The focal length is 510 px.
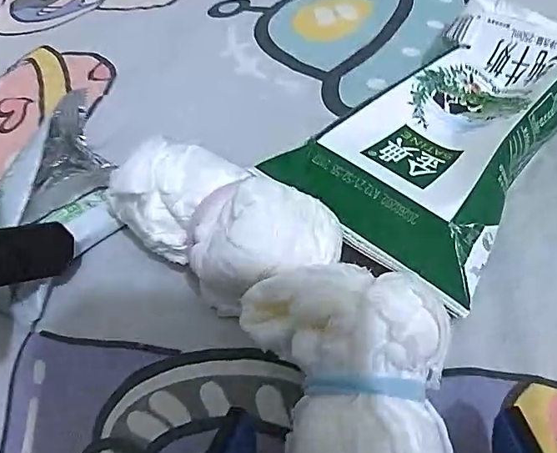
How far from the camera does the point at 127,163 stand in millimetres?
160

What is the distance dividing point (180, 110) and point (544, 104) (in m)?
0.168

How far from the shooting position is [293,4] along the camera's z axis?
0.311 metres

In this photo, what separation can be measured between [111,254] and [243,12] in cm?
19.6

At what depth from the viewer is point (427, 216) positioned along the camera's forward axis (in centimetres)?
14.7

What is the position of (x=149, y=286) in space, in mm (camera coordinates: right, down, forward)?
(-47, 20, 180)

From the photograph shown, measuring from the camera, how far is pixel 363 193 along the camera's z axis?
158 millimetres

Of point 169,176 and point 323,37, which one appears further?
point 323,37

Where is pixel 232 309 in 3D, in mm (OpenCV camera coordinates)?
(-14, 25, 155)

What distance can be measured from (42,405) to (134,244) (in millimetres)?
70

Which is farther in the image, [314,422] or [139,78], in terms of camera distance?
[139,78]

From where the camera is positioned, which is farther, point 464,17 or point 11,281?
point 464,17

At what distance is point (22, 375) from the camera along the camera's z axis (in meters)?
0.165

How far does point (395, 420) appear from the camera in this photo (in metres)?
0.102

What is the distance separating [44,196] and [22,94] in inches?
6.38

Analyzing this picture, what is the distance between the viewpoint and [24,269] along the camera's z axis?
0.155m

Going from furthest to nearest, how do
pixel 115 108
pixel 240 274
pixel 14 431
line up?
1. pixel 115 108
2. pixel 14 431
3. pixel 240 274

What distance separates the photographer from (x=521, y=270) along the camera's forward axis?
155mm

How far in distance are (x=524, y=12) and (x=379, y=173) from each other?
0.142 metres

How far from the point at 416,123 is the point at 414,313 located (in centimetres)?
8.7

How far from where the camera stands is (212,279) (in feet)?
0.460

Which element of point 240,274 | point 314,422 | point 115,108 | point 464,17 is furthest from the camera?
point 115,108

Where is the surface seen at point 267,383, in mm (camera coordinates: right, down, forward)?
(-4, 46, 146)
